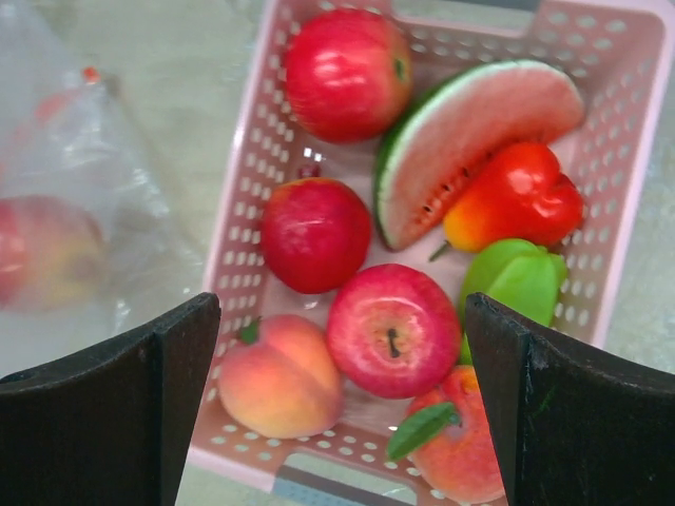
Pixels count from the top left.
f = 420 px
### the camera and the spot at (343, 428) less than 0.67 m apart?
Yes.

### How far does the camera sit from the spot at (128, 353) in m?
~0.090 m.

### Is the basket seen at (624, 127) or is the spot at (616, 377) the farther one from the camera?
The basket seen at (624, 127).

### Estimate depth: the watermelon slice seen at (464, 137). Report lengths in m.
~0.245 m.

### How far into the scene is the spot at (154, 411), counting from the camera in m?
~0.099 m.

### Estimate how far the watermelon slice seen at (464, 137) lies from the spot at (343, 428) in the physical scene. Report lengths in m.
~0.209 m.

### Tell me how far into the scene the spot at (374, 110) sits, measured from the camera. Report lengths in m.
~0.238 m.

